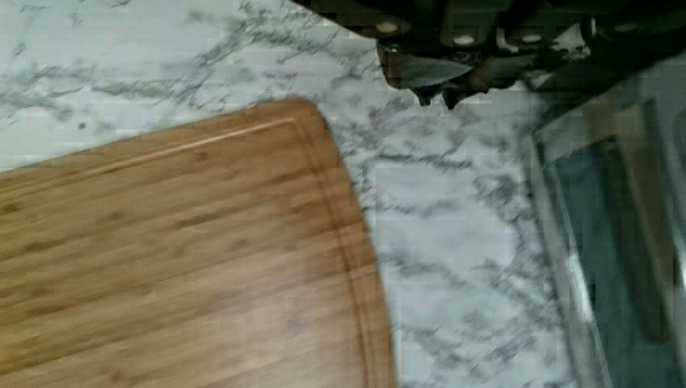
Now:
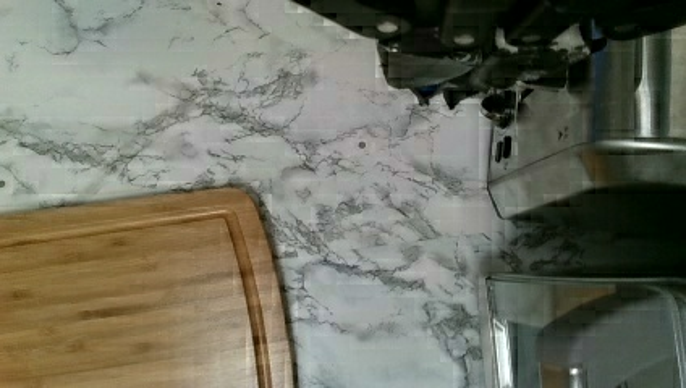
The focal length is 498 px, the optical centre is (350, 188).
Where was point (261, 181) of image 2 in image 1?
[315, 94]
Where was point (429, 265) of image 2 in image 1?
[474, 146]
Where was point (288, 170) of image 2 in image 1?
[337, 81]
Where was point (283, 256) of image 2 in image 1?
[345, 155]
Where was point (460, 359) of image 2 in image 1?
[513, 222]
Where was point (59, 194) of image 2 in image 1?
[136, 128]
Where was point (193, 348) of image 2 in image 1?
[282, 239]
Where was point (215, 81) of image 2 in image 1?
[260, 11]
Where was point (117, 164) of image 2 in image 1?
[185, 94]
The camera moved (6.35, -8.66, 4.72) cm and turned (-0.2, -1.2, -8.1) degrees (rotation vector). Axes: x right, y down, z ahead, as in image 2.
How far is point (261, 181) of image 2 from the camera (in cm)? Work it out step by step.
Match in image 1: (315, 94)
Lens distortion: small
Corrected for the turn = (315, 94) rotated by (0.2, 1.2, 8.1) degrees = (339, 89)
Shift in y = 89 − 181 = -92 px
Pixels from centre = 89 − 188 = -99 px
Depth = (focal length × move down − pixels from centre × move ahead) / shift = (498 × (-8.66) − (-99) × 4.72) / (-92) = (-4312.68 − (-467.28)) / (-92) = -3845.4 / (-92) = 41.8 cm
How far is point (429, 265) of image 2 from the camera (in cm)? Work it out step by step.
Match in image 1: (474, 146)
Lens distortion: small
Corrected for the turn = (474, 146) rotated by (0.2, 1.2, 8.1) degrees = (490, 163)
Shift in y = 163 − 265 = -102 px
Pixels from centre = 163 − 188 = -25 px
Depth = (focal length × move down − pixels from centre × move ahead) / shift = (498 × (-8.66) − (-25) × 4.72) / (-102) = (-4312.68 − (-118)) / (-102) = -4194.68 / (-102) = 41.1 cm
